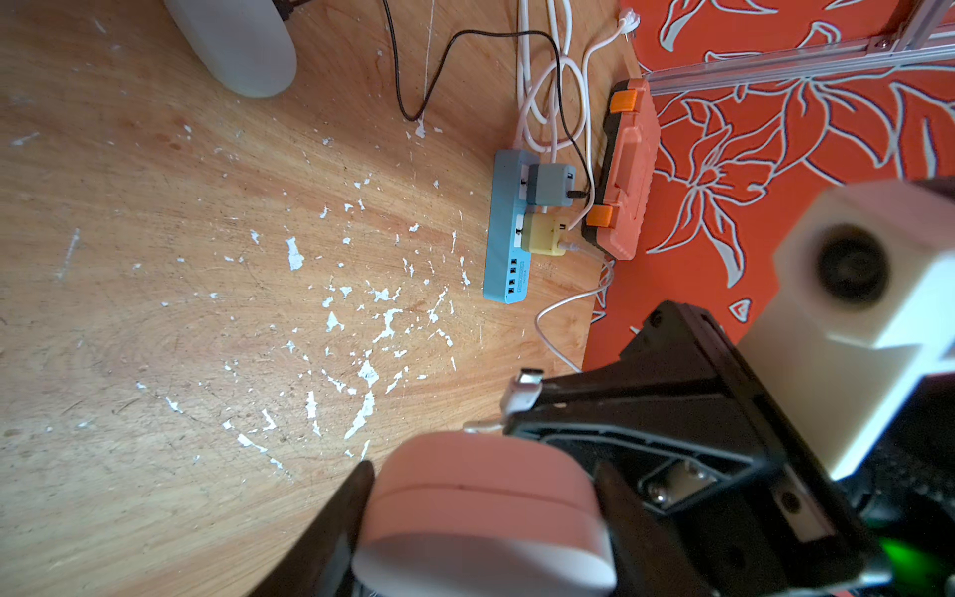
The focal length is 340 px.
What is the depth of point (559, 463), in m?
0.077
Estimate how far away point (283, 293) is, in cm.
21.9
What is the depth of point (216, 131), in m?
0.178
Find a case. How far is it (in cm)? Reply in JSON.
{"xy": [481, 511], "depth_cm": 6.6}
